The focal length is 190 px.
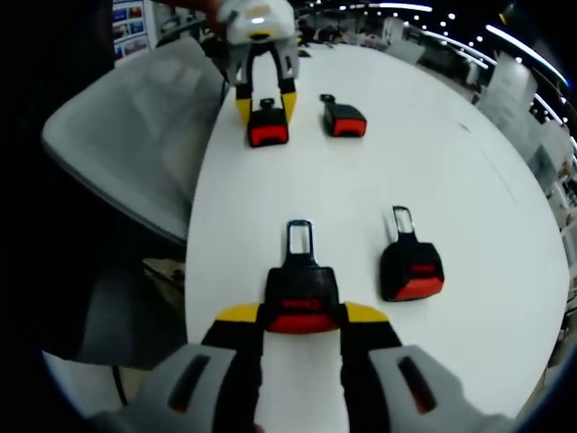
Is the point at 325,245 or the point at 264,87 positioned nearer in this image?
the point at 325,245

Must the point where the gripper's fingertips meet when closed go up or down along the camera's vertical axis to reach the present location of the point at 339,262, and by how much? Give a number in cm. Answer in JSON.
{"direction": "up", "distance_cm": 2.7}

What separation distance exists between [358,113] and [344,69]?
446 mm

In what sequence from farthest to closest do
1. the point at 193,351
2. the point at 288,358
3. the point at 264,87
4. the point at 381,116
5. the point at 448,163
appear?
the point at 264,87 > the point at 381,116 > the point at 448,163 > the point at 288,358 > the point at 193,351

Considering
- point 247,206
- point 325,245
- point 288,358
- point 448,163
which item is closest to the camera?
point 288,358

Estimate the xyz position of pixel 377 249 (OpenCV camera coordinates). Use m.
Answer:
(0.073, 0.025, 0.154)

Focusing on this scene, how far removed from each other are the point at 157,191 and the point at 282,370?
0.194 m

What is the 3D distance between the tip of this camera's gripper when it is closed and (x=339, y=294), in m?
0.032

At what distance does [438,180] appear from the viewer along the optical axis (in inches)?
7.94

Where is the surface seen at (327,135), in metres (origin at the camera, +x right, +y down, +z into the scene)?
(0.045, -0.116, 0.239)

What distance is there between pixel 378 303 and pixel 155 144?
0.900ft

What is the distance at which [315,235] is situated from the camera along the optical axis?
0.530 ft

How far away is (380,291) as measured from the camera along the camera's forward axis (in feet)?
0.442

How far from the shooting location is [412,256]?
12.2 centimetres

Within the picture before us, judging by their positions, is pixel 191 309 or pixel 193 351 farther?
pixel 191 309

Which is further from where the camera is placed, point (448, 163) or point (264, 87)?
point (264, 87)

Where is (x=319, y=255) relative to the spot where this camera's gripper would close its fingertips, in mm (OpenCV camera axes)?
(16, -33, 27)

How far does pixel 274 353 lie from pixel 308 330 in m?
0.036

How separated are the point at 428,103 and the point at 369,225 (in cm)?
53.0

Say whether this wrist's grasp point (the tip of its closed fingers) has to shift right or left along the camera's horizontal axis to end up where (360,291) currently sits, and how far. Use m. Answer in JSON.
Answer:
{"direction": "right", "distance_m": 0.048}

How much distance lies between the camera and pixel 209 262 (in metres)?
0.148

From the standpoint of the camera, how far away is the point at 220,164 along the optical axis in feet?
0.692

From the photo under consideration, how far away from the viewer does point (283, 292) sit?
0.394 feet

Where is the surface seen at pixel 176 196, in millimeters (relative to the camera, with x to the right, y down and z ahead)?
(-130, -27, 179)

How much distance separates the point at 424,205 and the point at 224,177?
0.228 m

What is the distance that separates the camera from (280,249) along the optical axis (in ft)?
0.509

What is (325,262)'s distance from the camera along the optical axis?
0.489 feet
